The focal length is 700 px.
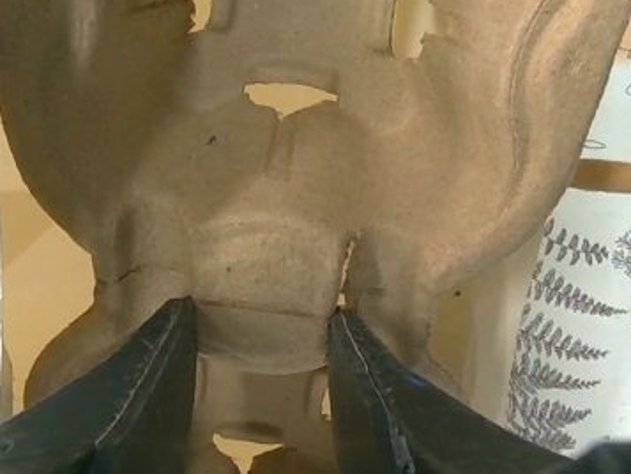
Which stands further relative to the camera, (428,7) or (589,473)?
(428,7)

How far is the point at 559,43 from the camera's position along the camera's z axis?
0.12m

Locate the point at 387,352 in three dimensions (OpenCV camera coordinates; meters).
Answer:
(0.011, 0.018, 0.112)

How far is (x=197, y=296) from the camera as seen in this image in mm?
138

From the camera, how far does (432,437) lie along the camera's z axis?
0.08 meters

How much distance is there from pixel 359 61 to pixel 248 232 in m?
0.05

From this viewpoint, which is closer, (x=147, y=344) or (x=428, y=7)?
(x=147, y=344)

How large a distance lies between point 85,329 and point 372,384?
69mm

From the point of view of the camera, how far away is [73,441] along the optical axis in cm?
7.4

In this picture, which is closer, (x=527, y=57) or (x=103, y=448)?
(x=103, y=448)

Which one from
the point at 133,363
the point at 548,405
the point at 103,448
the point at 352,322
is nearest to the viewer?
the point at 103,448

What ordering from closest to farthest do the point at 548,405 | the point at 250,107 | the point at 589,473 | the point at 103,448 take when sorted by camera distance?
1. the point at 589,473
2. the point at 103,448
3. the point at 250,107
4. the point at 548,405

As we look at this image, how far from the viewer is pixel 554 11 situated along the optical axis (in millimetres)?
115

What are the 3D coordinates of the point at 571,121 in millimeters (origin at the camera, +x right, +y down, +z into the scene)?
(44, -20, 121)

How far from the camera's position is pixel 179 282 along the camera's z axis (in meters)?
0.14

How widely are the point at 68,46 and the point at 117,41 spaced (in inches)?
0.47

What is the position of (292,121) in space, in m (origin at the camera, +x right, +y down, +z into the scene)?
(-0.005, -0.026, 0.154)

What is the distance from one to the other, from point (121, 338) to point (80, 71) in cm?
5.4

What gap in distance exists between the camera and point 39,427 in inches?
3.09

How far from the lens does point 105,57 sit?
0.12 meters

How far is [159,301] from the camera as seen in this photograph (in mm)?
140

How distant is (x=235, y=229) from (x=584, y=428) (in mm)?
208

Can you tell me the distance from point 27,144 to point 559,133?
9.4 centimetres
